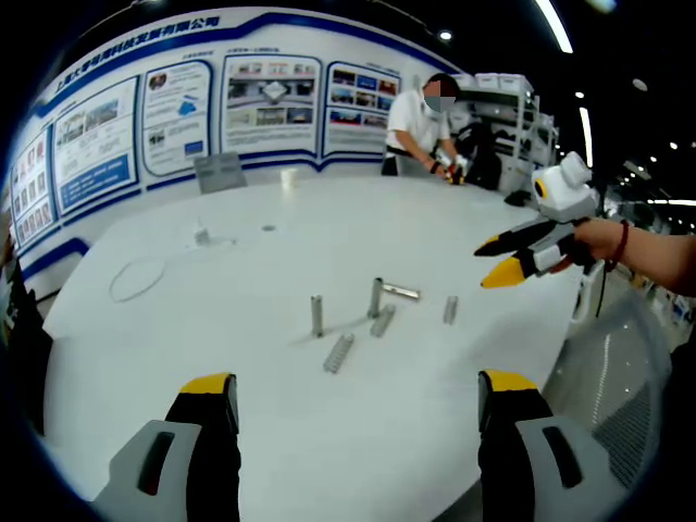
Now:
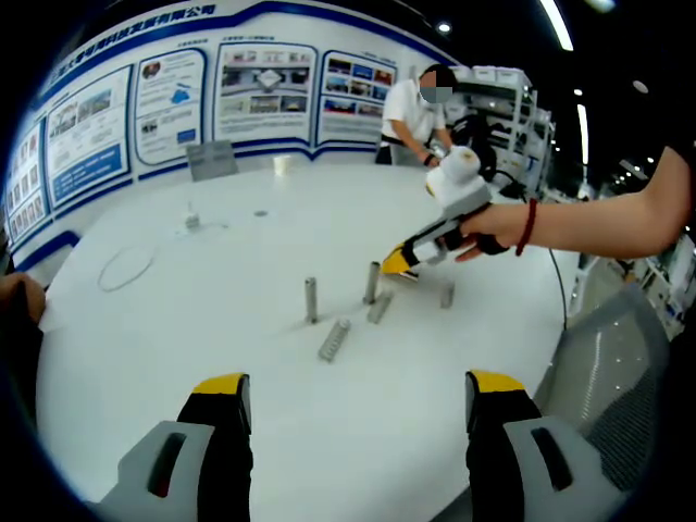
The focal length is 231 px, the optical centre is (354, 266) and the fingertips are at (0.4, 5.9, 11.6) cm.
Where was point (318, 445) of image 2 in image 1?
[320, 451]
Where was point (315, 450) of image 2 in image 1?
[318, 456]
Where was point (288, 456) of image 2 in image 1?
[290, 460]
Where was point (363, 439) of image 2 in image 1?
[366, 446]
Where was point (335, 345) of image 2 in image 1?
[340, 358]
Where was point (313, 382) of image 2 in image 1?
[317, 393]
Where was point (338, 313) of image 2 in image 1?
[343, 327]
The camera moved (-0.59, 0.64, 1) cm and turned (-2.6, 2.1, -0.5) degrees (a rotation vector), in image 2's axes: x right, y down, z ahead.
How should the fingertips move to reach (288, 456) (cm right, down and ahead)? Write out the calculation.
Same point in image 1: (290, 460)
Lens distortion: too large to triangulate
Estimated depth ~ 13.1 cm
Right of the camera ~ -5.2 cm
Down from the camera ~ 15.0 cm
Offset = (right, down, depth) - fingertips = (-5.2, 15.0, 13.1) - (0.4, 5.9, 11.6) = (-5.6, 9.1, 1.5) cm
Would the fingertips close on that exact spot? no
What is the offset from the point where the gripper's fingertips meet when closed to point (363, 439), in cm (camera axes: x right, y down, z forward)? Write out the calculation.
Same point in image 1: (366, 446)
Lens distortion: too large to triangulate
Estimated depth ~ 15.1 cm
Right of the camera ~ 0.8 cm
Down from the camera ~ 14.3 cm
Offset = (right, down, depth) - fingertips = (0.8, 14.3, 15.1) - (0.4, 5.9, 11.6) = (0.4, 8.4, 3.5) cm
Would the fingertips close on that exact spot? no
